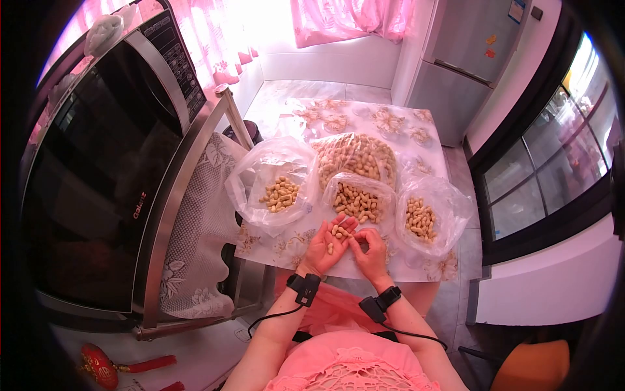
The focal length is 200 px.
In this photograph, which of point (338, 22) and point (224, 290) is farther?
point (338, 22)

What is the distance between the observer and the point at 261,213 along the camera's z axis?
47.1cm

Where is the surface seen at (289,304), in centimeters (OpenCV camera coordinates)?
(-7.2, 23.8, 36.6)

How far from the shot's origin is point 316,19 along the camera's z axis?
3.398 ft

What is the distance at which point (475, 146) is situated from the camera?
116.2 centimetres

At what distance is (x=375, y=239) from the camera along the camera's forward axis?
16.71 inches

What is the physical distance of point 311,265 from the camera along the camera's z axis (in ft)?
1.400

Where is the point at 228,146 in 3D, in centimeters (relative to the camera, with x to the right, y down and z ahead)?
(-25.4, -12.0, 48.2)

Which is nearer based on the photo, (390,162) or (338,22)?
(390,162)

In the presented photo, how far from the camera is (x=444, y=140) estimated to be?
1.354 m

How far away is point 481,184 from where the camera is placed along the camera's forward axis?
1.108 m

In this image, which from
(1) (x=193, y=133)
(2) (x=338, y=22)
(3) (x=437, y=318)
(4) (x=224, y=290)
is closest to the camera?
(1) (x=193, y=133)

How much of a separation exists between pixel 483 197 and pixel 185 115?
1.590m

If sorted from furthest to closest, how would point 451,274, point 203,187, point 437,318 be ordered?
point 437,318 > point 451,274 > point 203,187

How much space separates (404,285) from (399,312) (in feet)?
0.530

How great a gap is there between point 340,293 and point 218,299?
1.136 feet

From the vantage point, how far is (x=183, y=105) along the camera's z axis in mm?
253

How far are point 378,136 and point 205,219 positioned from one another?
0.566 m

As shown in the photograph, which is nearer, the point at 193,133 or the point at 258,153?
the point at 193,133

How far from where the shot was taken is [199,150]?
1.151ft

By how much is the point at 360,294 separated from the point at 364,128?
2.692ft

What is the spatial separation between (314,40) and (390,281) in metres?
1.584

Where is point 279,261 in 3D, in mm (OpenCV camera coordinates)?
(-109, 174, 466)
